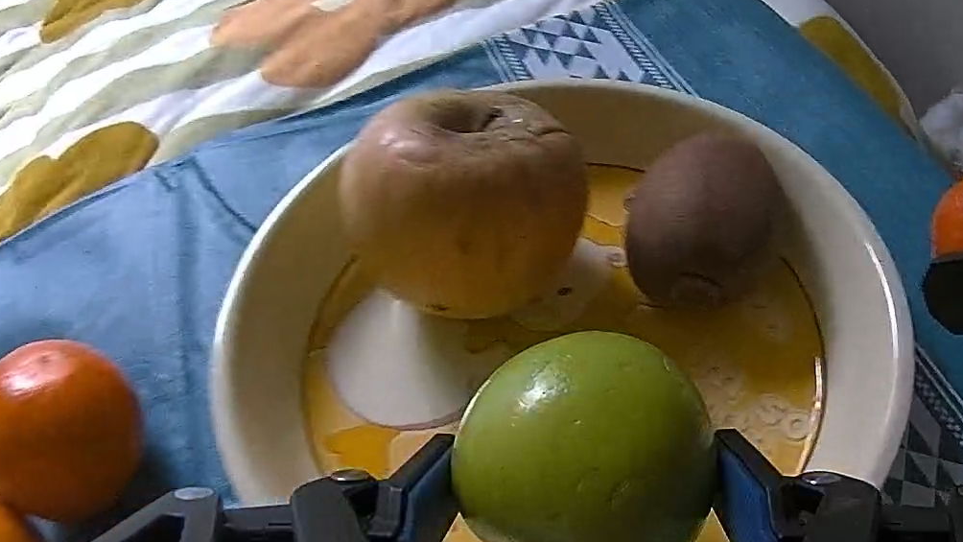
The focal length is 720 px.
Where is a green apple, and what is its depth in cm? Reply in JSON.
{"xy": [580, 459], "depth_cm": 11.6}
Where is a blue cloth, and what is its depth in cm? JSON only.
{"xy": [128, 272], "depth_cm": 25.0}
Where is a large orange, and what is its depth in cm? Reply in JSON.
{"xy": [53, 415], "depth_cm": 16.0}
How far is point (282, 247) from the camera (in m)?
0.22
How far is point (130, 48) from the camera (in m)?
0.71
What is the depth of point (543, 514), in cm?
11.7
